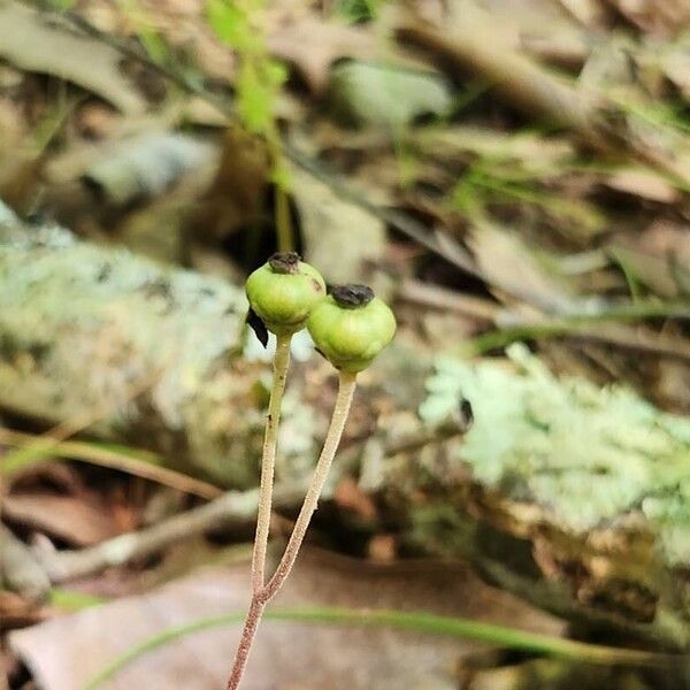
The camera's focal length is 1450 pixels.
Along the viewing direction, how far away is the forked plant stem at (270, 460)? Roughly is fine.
12 centimeters
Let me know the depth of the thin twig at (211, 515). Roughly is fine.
16 centimeters
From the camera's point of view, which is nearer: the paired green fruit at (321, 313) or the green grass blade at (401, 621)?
The paired green fruit
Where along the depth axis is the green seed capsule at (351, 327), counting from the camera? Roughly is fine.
11 centimeters
